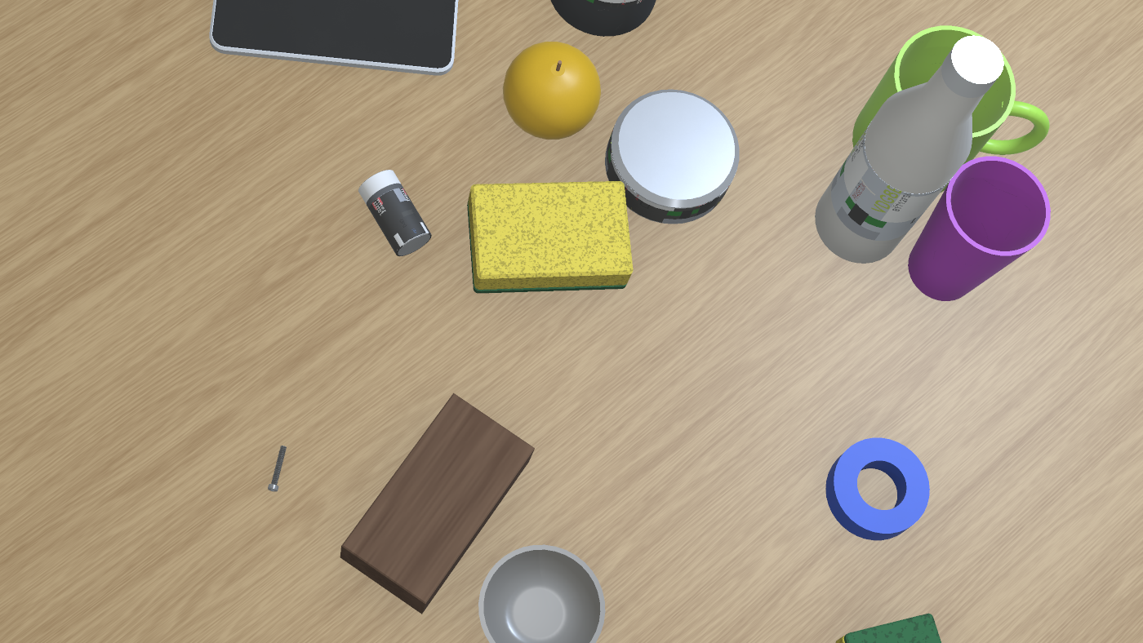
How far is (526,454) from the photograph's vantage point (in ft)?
3.62

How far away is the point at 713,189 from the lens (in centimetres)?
118.0

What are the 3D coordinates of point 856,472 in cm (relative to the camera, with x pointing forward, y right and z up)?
(114.5, 17.9, -9.4)

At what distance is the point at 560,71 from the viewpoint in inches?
45.94

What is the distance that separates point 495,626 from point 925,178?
0.37 meters

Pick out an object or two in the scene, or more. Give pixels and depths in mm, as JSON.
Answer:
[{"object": "bowl", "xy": [541, 598], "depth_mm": 1105}, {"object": "bolt", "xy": [277, 470], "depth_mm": 1109}]

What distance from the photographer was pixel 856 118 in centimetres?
125.3

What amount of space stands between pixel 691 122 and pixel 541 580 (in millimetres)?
315

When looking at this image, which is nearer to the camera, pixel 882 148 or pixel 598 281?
pixel 882 148

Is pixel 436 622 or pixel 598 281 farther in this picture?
pixel 598 281

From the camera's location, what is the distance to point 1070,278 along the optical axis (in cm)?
123.4

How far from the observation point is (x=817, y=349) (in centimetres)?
119.1

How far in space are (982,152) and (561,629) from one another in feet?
1.46

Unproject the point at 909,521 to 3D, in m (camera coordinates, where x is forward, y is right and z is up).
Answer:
(1.139, 0.210, -0.124)

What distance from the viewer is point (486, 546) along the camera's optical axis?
1116 millimetres

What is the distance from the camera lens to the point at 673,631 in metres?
1.11

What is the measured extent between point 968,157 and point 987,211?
3.8cm
